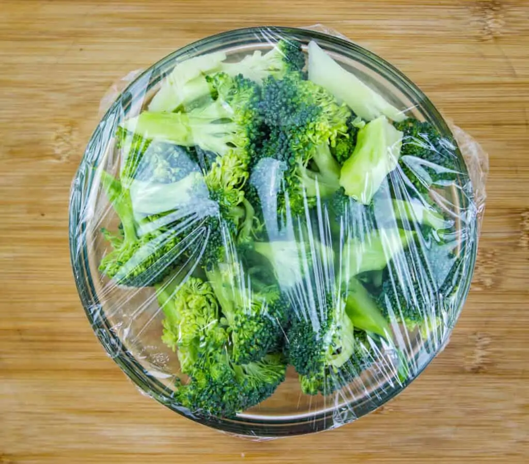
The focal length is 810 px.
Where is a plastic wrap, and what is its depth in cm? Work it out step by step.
Location: (273, 228)
Endpoints: (73, 266), (482, 190)
Apparent span = sqrt((482 - 73)**2 + (266 - 190)**2) = 416 px
Actual span ~ 20.7 cm
Depth = focal length * actual span / apparent span = 810 * 20.7 / 416 = 40.3 cm
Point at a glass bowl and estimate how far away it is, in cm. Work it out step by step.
Location: (139, 307)
Endpoints: (212, 424), (282, 27)
Apparent span = sqrt((282 - 212)**2 + (424 - 27)**2) = 403 px
Actual span ~ 21.4 cm
Depth = focal length * actual span / apparent span = 810 * 21.4 / 403 = 43.0 cm
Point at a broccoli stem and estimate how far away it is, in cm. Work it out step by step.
Location: (371, 159)
Endpoints: (352, 197), (388, 121)
Apparent span = sqrt((388 - 352)**2 + (197 - 121)**2) = 84 px
Actual span ~ 4.0 cm
Depth = focal length * actual span / apparent span = 810 * 4.0 / 84 = 38.6 cm
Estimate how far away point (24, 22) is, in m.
0.490
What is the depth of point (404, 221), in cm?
39.5
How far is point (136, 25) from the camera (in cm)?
48.6
